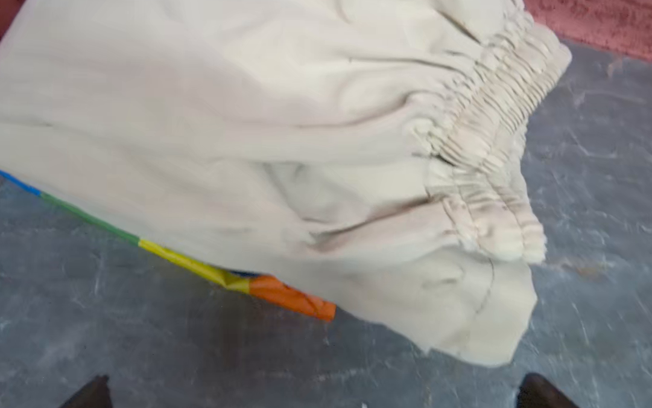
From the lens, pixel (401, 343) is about 227 mm away.
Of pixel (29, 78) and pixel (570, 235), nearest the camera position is pixel (29, 78).
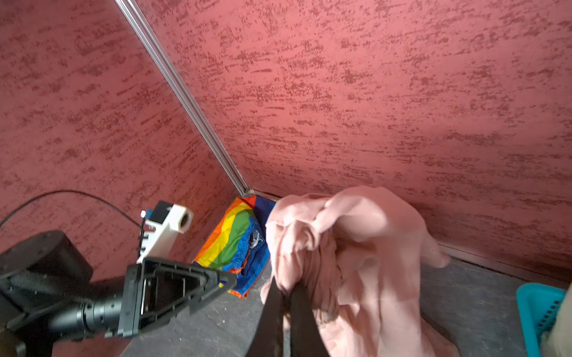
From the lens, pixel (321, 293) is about 90 mm away.
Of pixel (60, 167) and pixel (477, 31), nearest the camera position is pixel (477, 31).
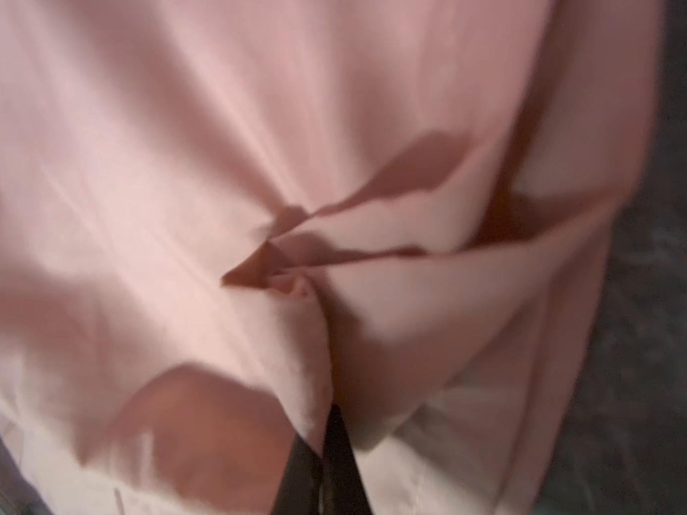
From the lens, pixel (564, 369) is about 74 mm away.
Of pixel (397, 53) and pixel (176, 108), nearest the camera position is pixel (397, 53).
